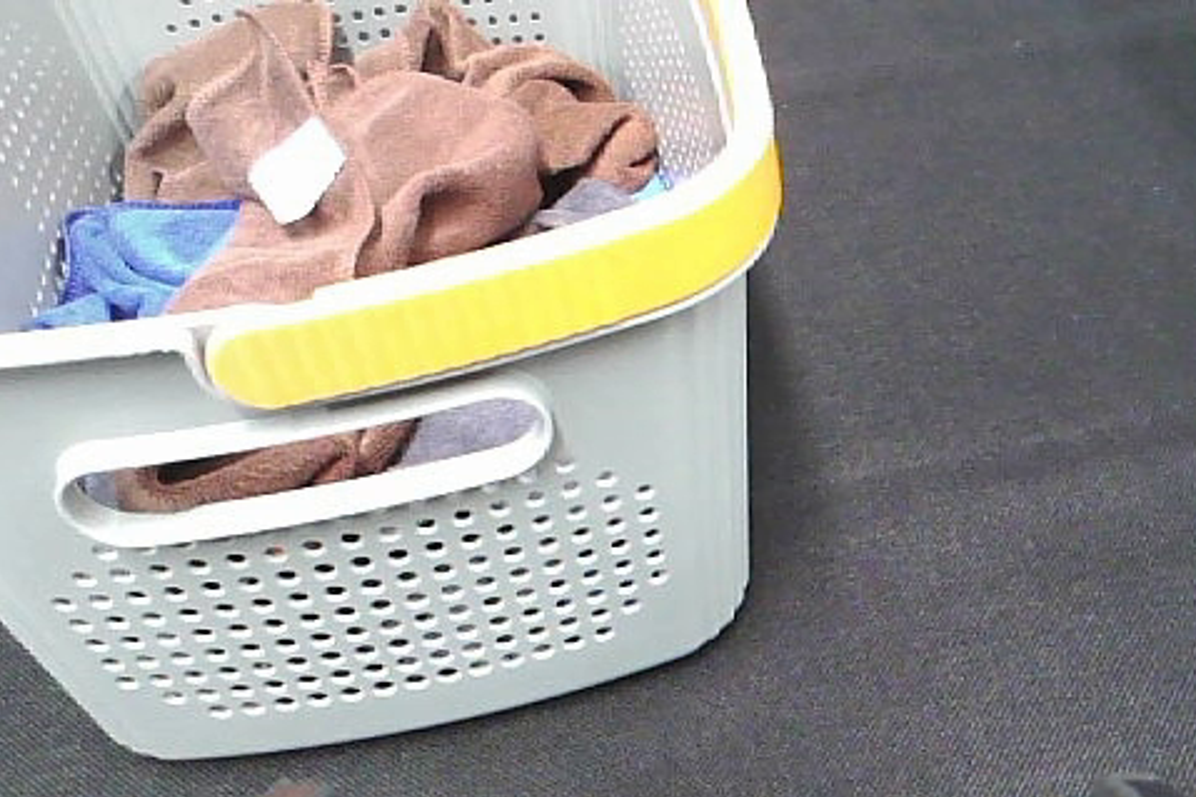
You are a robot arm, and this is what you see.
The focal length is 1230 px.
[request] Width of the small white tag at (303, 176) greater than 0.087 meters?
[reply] Nope.
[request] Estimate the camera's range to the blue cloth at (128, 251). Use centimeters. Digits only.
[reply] 47.4
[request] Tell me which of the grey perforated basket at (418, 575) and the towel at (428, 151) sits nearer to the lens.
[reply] grey perforated basket
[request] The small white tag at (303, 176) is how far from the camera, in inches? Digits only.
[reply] 17.4
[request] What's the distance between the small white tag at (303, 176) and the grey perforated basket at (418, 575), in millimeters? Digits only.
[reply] 173
